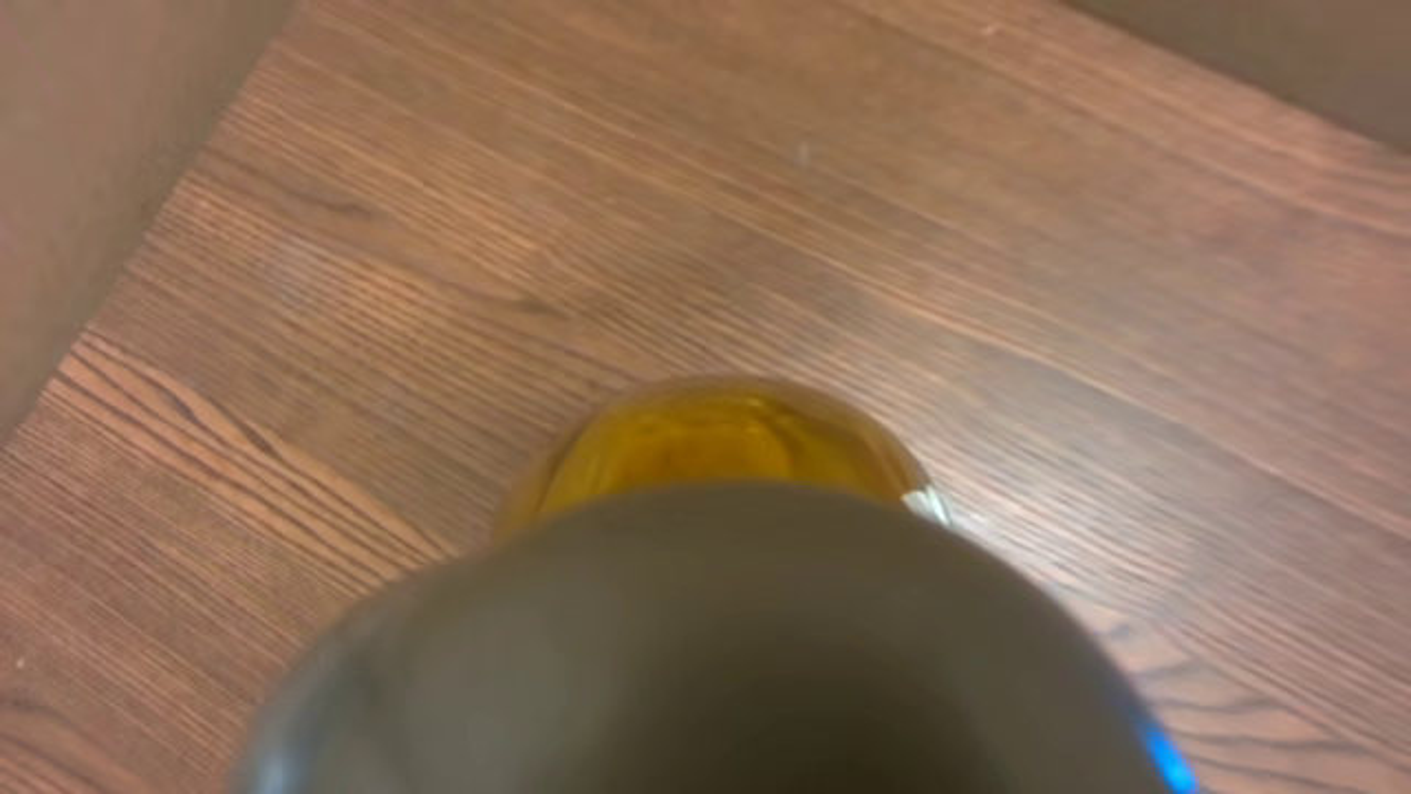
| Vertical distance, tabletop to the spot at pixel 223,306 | 0 mm. |
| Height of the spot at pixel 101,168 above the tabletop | 18 mm. |
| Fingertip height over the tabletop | 232 mm. |
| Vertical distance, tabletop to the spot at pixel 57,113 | 38 mm. |
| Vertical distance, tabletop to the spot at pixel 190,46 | 16 mm. |
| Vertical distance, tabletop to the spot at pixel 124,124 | 20 mm. |
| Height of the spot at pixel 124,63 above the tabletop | 30 mm. |
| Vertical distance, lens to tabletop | 331 mm. |
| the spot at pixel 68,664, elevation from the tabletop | 0 mm. |
